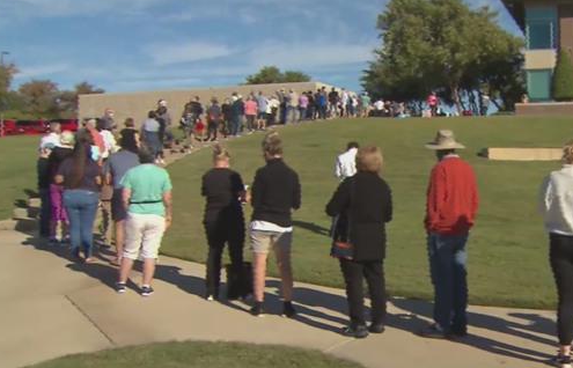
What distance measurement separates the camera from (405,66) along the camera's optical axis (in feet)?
196

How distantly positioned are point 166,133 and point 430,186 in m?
18.1

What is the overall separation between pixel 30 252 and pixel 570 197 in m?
8.35

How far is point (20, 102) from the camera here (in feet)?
231

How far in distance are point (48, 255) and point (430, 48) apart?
51.4 metres

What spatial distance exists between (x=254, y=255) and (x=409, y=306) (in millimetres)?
1818

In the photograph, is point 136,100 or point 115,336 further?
point 136,100

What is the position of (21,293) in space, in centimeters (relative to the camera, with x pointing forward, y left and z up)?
(887, 309, -128)

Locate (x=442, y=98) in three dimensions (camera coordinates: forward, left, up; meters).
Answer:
(68.37, -14.34, 7.81)

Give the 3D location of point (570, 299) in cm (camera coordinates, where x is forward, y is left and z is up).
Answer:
(573, -218, -89)

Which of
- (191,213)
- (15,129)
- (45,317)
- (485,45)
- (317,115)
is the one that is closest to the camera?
(45,317)

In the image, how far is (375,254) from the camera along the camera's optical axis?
265 inches

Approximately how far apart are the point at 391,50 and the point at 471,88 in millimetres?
8638

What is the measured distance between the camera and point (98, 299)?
8.43 metres

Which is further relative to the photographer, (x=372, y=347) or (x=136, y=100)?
(x=136, y=100)

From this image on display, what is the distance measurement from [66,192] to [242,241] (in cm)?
312

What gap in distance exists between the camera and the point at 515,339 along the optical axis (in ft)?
21.8

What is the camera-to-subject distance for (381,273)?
6.83m

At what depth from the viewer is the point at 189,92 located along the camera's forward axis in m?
45.5

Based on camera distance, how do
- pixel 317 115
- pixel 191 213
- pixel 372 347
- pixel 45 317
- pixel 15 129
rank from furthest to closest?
pixel 15 129 → pixel 317 115 → pixel 191 213 → pixel 45 317 → pixel 372 347

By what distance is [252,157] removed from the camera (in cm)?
2394

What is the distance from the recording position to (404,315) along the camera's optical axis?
24.9 feet
